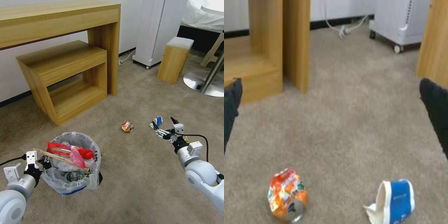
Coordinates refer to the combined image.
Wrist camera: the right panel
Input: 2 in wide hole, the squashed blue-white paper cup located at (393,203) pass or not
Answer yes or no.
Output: no
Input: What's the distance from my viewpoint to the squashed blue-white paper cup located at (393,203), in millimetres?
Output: 511
